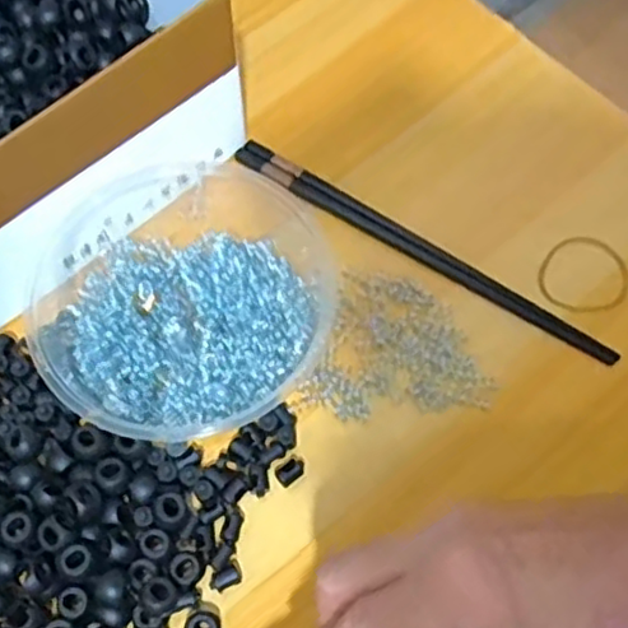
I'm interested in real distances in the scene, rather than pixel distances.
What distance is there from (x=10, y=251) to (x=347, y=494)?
0.217m

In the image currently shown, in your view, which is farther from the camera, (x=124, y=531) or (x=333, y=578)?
(x=124, y=531)

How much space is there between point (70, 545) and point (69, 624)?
1.44 inches

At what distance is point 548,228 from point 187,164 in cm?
20.5

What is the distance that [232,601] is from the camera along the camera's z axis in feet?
1.162

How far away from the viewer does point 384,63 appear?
516mm

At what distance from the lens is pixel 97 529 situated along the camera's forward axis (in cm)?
35.9

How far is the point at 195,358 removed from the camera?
0.383m

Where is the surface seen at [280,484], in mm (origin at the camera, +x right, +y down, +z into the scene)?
(-16, 84, 380)

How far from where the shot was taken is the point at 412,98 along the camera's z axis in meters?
0.499

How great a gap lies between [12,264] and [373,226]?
0.649 ft

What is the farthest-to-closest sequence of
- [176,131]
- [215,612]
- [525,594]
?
[176,131] > [215,612] > [525,594]

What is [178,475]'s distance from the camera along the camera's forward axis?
1.231 feet

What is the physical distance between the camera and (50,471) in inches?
14.61

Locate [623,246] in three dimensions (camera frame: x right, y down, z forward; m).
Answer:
(0.169, -0.036, 0.444)

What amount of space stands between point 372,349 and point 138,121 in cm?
16.7

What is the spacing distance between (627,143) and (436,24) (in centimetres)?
14.2

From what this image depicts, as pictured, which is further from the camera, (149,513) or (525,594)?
(149,513)

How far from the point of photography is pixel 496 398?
40.2cm

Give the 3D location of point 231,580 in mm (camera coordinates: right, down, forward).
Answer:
(-39, 124, 355)

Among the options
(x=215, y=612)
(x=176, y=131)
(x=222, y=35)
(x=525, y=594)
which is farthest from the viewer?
(x=176, y=131)

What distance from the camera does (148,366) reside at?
1.250 feet

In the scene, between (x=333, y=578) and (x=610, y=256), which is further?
(x=610, y=256)
